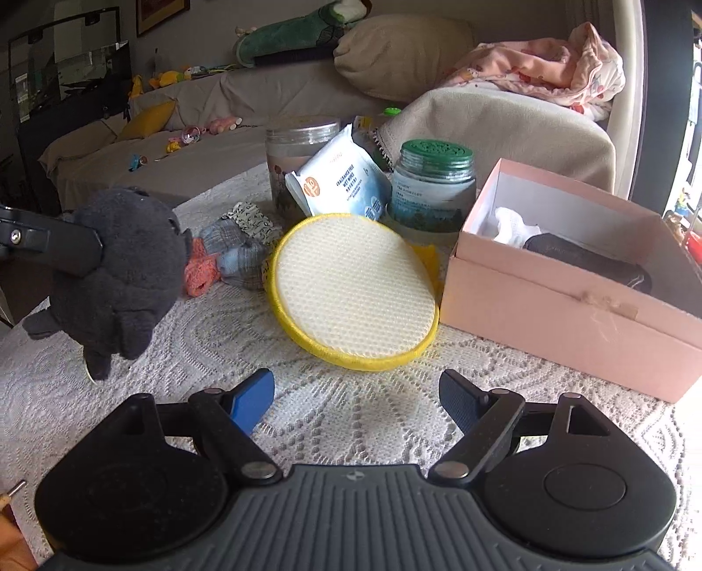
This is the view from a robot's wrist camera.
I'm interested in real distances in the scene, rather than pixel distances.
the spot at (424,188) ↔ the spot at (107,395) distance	282 millimetres
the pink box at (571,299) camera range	151 millimetres
